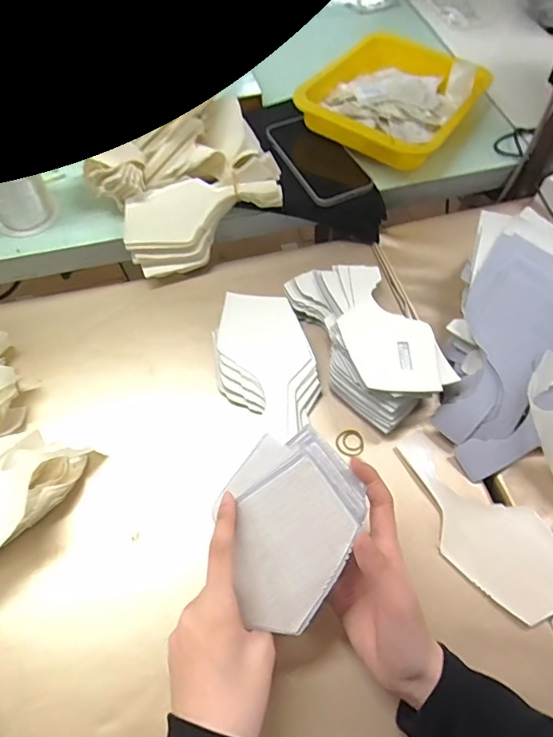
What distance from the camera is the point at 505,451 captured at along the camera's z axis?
44.1 cm

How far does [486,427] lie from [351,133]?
382 millimetres

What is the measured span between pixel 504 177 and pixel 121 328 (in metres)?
0.537

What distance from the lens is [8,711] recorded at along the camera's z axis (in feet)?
1.180

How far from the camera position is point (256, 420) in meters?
0.470

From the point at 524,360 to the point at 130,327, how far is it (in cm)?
40.3

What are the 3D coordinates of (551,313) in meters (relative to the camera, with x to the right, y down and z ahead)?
(0.259, -0.051, 0.445)

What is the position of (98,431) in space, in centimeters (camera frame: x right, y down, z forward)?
(-17.8, 6.3, 47.5)

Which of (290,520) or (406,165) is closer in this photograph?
(290,520)

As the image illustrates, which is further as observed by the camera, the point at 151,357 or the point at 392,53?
the point at 392,53

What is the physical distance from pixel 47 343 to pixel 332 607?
0.392 meters

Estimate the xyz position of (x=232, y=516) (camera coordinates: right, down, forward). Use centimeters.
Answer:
(-3.2, 10.9, 34.9)

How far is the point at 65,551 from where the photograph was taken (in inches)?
16.41

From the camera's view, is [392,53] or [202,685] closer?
[202,685]

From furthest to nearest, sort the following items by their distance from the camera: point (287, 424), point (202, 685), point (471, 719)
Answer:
1. point (287, 424)
2. point (471, 719)
3. point (202, 685)

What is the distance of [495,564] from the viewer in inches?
15.97

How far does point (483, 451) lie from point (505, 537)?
77mm

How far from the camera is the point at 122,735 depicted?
0.350 metres

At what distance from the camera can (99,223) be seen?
567 mm

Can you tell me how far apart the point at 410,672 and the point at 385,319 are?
31.1 cm

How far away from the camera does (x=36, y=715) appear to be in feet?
1.175

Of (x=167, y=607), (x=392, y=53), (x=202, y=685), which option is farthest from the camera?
(x=392, y=53)

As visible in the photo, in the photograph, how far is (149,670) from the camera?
0.370m
